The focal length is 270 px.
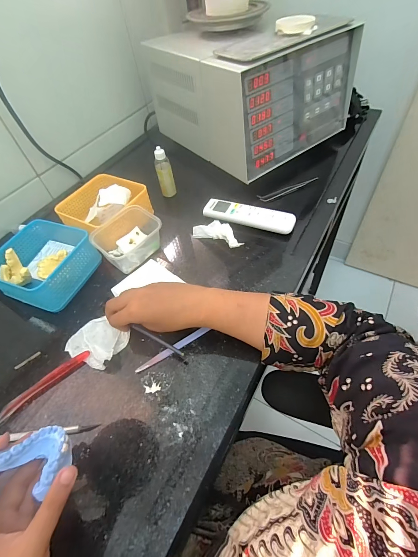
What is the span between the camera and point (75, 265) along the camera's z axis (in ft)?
1.443

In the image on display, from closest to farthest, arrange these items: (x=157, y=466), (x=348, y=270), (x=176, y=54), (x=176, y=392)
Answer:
(x=157, y=466)
(x=176, y=392)
(x=176, y=54)
(x=348, y=270)

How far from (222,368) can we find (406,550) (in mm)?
238

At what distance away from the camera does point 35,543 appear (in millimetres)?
207

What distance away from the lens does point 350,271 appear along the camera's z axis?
4.317 ft

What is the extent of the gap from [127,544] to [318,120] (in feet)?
2.510

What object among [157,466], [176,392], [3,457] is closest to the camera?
[3,457]

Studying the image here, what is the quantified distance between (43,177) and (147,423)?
0.597 metres

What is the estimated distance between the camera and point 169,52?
1.719 feet

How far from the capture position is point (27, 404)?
349 mm

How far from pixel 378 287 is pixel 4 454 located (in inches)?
55.11

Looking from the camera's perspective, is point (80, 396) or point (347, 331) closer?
point (347, 331)

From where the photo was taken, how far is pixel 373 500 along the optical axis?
0.489 ft

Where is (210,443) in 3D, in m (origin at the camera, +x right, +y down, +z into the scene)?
(0.001, 0.183, 0.303)

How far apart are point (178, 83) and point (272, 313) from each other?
525mm

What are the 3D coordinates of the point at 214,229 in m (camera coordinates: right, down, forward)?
(0.011, -0.087, 0.490)

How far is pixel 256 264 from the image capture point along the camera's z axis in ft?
1.484

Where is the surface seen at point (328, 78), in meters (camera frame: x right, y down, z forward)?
(0.248, -0.415, 0.569)

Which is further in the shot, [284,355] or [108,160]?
[108,160]

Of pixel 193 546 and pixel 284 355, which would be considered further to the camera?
pixel 193 546

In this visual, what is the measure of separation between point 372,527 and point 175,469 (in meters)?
0.204

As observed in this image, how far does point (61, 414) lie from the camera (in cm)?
33.9

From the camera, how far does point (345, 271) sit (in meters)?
1.307
